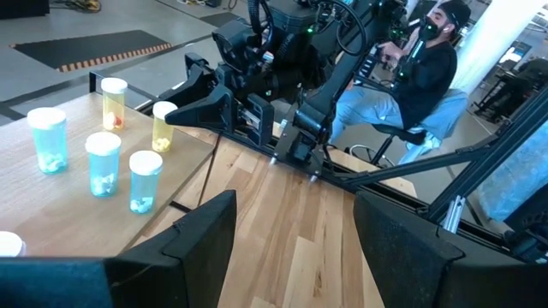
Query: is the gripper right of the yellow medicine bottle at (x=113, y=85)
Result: yep
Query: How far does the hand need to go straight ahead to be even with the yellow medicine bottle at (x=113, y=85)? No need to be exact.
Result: 235 mm
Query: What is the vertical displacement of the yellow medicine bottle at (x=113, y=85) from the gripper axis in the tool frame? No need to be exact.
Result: up 24 mm
